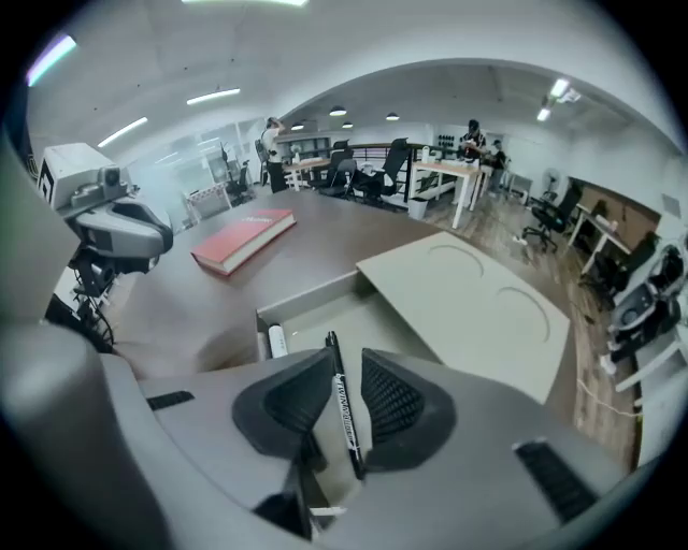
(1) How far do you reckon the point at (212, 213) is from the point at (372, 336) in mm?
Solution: 4925mm
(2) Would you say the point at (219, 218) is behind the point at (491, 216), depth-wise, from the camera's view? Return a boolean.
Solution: false
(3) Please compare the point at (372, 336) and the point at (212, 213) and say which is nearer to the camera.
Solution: the point at (372, 336)
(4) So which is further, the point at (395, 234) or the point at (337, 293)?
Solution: the point at (395, 234)
